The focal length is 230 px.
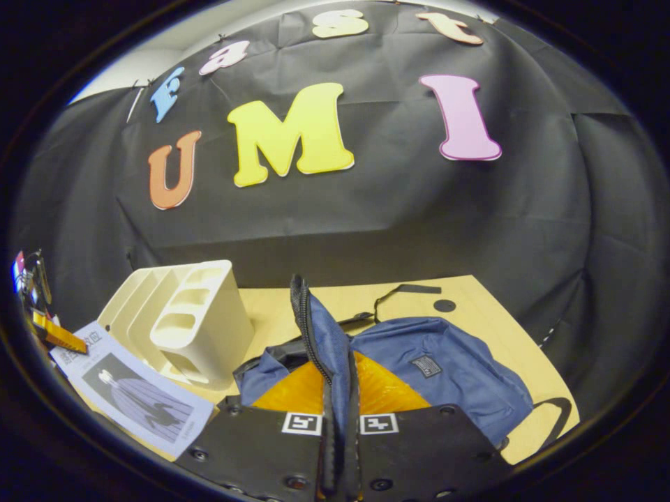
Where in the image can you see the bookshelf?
(189, 321)

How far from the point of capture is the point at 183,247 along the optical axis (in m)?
0.707

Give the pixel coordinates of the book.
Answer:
(133, 401)

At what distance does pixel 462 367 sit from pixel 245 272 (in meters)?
0.668

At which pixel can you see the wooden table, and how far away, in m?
(496,307), 0.459 m

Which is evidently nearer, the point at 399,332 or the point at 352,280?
the point at 399,332

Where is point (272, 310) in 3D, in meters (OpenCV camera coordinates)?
(-0.164, 0.174, 0.567)

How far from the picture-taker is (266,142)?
564 millimetres

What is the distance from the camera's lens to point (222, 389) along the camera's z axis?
299mm

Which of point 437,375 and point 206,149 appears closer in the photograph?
point 437,375

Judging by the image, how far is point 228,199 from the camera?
2.096 ft

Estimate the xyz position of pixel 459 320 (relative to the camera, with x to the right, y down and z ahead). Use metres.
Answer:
(0.285, 0.173, 0.446)

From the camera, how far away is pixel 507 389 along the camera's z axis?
0.202 m

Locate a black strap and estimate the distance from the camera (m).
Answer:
(425, 289), 0.597 m

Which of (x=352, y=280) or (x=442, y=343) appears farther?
(x=352, y=280)

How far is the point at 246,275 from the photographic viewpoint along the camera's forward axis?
70.9 centimetres

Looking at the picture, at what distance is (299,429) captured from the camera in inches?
2.11

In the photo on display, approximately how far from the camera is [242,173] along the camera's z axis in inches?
23.83

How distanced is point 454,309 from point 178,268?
0.676 m

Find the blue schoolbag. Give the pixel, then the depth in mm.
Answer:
[447, 376], 269 mm

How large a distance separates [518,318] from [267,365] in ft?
2.550

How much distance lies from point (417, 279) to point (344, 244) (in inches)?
9.82
